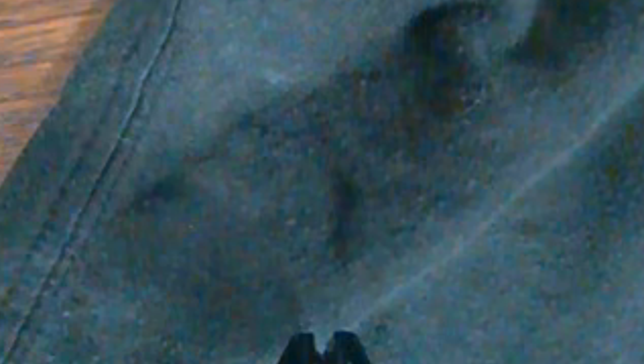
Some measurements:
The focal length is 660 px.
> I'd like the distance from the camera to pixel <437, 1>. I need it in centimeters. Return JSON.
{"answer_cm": 11.5}
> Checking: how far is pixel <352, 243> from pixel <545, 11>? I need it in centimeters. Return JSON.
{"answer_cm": 5.4}
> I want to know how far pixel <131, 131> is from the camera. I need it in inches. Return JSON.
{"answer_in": 4.6}
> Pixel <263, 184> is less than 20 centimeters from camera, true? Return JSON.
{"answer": true}
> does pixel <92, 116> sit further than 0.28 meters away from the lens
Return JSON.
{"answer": false}
